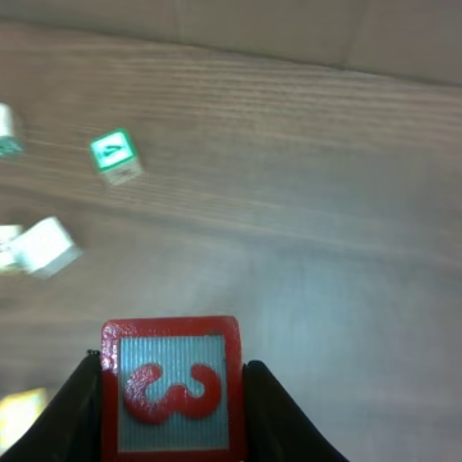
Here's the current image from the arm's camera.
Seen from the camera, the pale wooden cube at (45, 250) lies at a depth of 304 millimeters.
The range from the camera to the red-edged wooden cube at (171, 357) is 86 millimeters.
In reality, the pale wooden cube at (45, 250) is 41 millimeters wide.
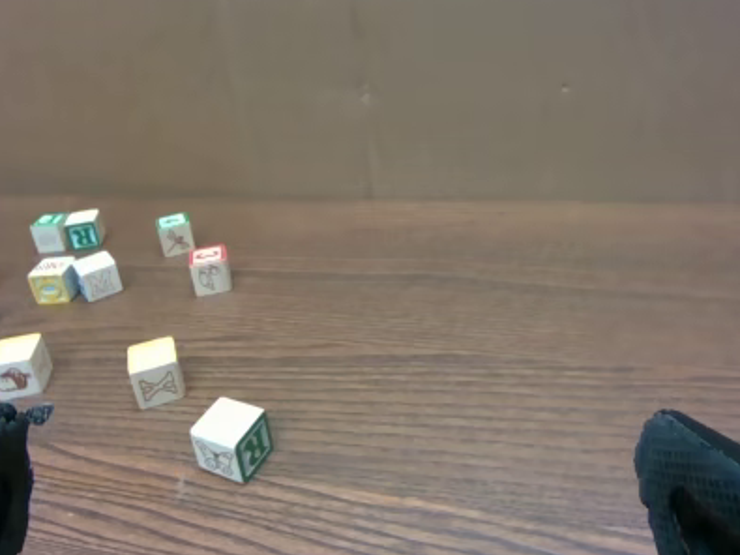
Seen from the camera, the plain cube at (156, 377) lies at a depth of 381 millimeters.
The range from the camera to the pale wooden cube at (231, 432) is 319 millimeters.
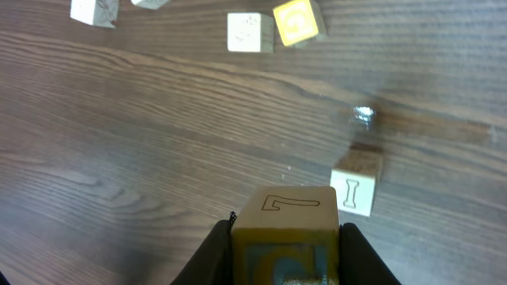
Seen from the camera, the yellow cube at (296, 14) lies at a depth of 244 millimeters.
